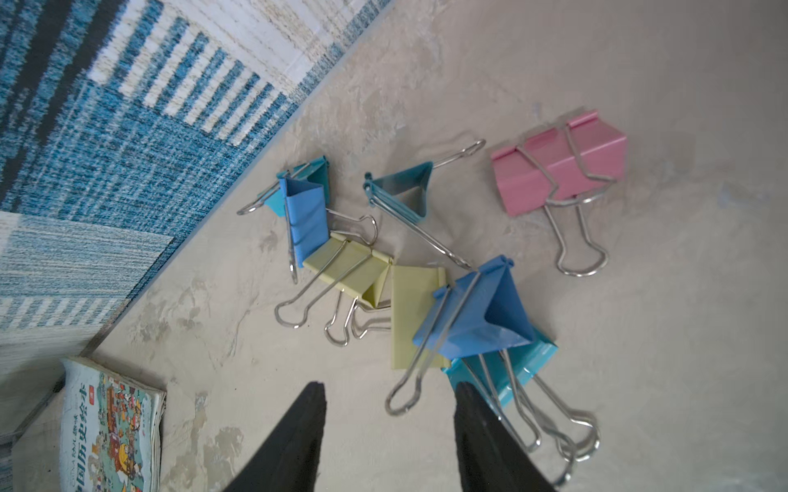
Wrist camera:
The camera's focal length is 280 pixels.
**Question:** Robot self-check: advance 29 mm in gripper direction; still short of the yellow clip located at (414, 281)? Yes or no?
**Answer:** Yes.

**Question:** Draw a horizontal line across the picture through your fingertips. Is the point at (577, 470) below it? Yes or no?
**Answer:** Yes.

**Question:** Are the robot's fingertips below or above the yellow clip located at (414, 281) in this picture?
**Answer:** Below.

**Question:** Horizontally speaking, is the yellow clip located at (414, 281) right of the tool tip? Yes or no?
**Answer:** Yes.

